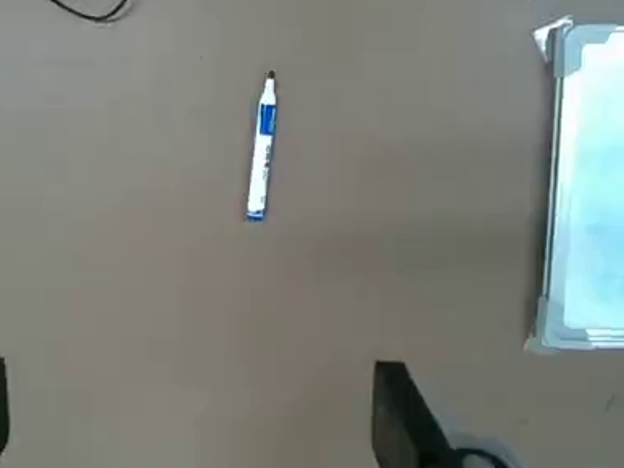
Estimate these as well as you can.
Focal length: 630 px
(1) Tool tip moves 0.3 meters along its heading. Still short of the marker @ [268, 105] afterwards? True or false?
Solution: True
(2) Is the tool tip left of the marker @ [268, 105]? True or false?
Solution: True
